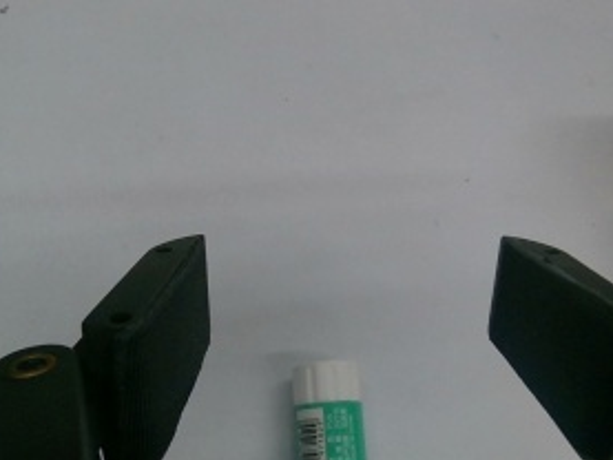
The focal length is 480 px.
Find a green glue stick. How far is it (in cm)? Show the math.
Position in the image: (326, 381)
Opposite edges: (296, 448), (365, 444)
Size in the image = √((365 − 296)² + (448 − 444)²) = 69 px
Actual size ≈ 2.3 cm
Depth = focal length × actual size ÷ size in the image = 480 × 2.3 ÷ 69 = 16.0 cm
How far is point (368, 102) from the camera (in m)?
0.245
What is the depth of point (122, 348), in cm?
7.0
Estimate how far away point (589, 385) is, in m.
0.079
